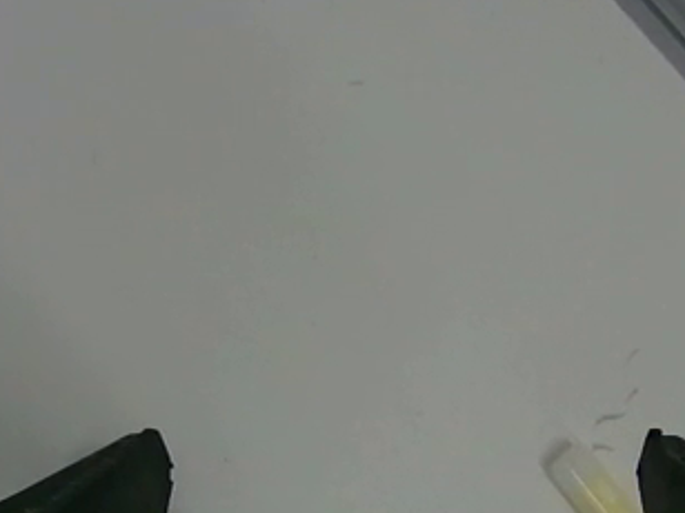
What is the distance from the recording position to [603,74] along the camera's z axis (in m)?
0.530

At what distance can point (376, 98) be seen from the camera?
0.474m

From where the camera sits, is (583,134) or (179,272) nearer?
(179,272)

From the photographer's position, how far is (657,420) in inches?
17.54

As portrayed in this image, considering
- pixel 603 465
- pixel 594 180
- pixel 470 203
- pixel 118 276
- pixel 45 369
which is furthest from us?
pixel 594 180

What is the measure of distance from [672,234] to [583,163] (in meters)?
0.068

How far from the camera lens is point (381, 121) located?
47.0 cm

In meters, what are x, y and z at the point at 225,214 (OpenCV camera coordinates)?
(-0.054, -0.019, 0.424)

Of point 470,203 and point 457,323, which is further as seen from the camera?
point 470,203

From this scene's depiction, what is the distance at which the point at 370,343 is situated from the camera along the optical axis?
1.371 feet

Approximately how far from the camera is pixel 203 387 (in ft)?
1.272

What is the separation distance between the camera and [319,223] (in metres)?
0.435

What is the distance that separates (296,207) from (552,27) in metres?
0.212

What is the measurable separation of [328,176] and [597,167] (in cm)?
16.3

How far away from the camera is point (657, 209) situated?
501 millimetres

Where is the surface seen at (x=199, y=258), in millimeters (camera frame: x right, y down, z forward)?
(-65, 2, 411)

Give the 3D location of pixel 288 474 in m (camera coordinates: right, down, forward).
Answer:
(-0.024, 0.096, 0.382)

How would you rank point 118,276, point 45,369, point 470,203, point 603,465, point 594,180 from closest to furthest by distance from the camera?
point 45,369
point 118,276
point 603,465
point 470,203
point 594,180

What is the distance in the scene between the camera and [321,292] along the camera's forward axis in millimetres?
421

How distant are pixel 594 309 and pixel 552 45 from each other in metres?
0.168

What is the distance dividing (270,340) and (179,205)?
0.076 meters

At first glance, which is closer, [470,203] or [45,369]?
[45,369]

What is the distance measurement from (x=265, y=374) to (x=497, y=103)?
0.690 ft
